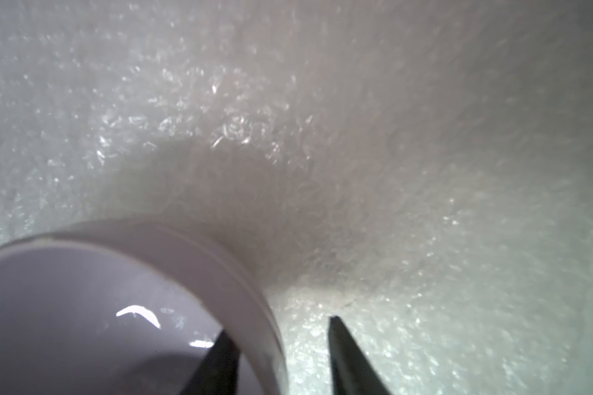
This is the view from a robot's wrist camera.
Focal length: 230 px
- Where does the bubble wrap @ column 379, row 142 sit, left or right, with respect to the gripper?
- right
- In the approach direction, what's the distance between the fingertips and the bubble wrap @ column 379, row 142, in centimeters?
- around 4.7 cm
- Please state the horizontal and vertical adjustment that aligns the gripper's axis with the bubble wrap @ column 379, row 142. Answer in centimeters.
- 4.5 cm to the right; 6.3 cm up
